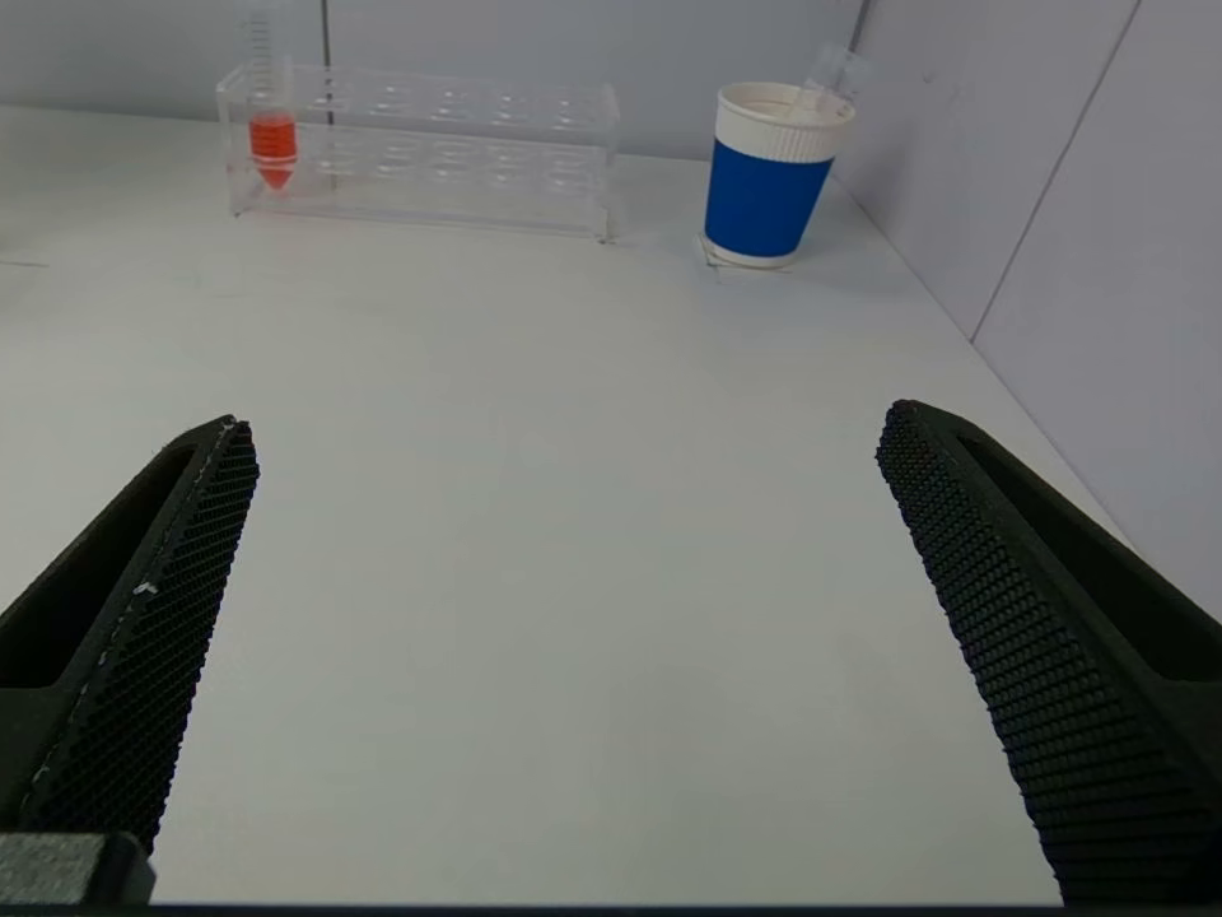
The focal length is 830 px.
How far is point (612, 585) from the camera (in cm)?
29.3
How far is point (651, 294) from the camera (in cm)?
47.1
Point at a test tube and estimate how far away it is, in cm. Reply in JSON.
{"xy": [269, 122], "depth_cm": 49.8}
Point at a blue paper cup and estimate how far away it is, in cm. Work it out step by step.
Location: (772, 148)
Endpoints: (768, 267), (788, 85)
Apparent size = sqrt((788 - 768)^2 + (267 - 85)^2) = 183 px
Real size ≈ 11.0 cm
Depth = focal length * real size / apparent size = 830 * 11.0 / 183 = 49.9 cm
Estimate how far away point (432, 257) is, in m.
0.486
